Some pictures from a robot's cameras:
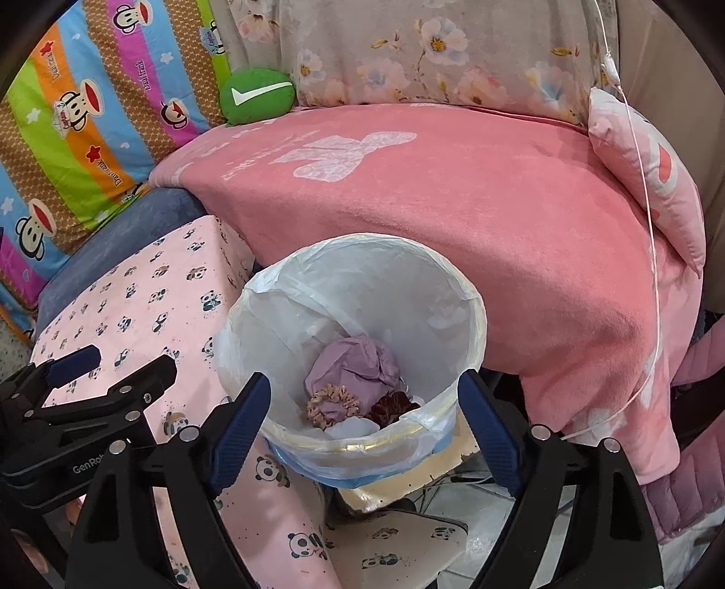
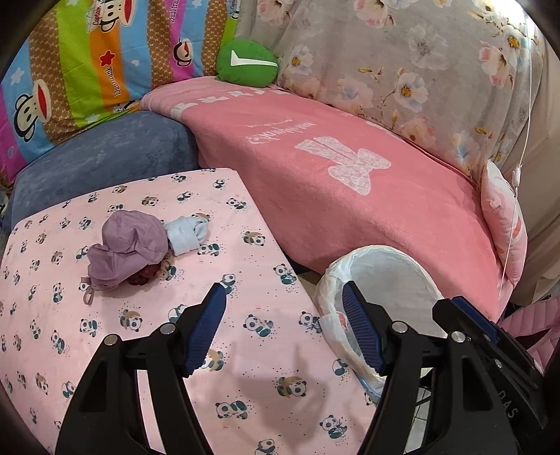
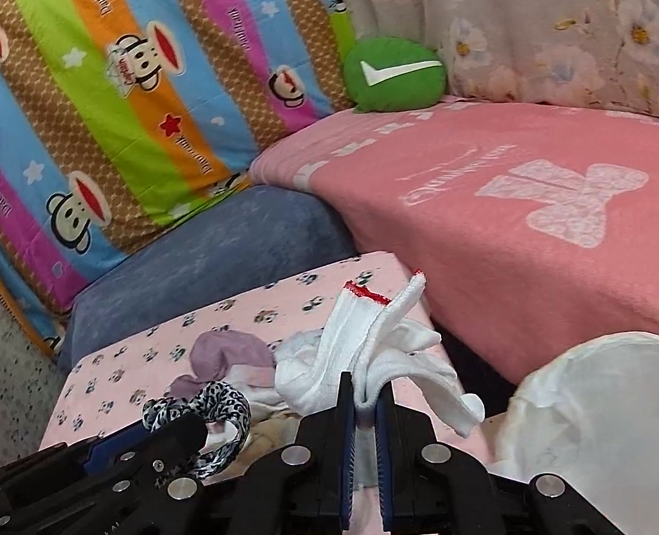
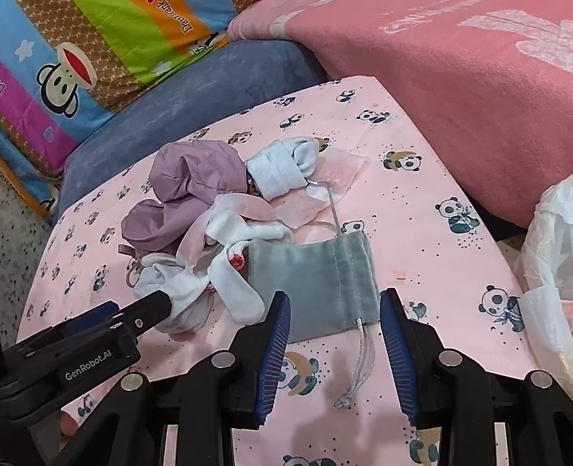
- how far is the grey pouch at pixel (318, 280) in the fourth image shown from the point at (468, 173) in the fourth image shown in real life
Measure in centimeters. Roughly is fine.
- approximately 33 centimeters
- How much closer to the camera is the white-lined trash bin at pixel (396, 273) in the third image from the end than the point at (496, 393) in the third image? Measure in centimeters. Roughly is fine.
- 13 centimeters
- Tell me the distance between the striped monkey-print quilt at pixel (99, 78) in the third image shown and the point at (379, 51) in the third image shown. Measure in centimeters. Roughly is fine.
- approximately 90 centimeters
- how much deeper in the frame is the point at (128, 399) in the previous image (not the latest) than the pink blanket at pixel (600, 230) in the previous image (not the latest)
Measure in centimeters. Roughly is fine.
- approximately 10 centimeters
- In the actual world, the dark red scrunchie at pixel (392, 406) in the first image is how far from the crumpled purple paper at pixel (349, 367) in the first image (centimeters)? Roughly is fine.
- approximately 8 centimeters
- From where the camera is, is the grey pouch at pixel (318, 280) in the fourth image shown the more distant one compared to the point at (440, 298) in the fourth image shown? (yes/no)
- yes
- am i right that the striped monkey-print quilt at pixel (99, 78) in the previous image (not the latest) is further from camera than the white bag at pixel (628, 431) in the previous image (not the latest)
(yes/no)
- yes
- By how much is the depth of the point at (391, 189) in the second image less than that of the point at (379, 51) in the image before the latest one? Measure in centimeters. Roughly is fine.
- 64 centimeters
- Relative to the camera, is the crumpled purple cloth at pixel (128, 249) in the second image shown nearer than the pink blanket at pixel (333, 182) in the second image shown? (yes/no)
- yes
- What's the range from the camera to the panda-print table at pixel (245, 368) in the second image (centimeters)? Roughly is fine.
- approximately 21 centimeters
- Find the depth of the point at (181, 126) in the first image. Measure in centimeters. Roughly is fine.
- approximately 81 centimeters
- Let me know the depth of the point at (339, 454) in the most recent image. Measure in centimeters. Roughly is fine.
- approximately 14 centimeters
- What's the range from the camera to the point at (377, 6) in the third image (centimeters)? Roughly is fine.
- approximately 104 centimeters
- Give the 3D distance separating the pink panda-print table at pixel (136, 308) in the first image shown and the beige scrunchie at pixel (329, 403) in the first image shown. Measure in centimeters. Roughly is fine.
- approximately 33 centimeters
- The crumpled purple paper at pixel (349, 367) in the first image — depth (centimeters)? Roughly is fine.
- approximately 40 centimeters
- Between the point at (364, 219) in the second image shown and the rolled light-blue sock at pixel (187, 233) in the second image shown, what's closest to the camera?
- the rolled light-blue sock at pixel (187, 233) in the second image shown
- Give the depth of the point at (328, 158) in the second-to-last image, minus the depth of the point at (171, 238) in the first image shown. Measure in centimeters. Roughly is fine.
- 42 centimeters
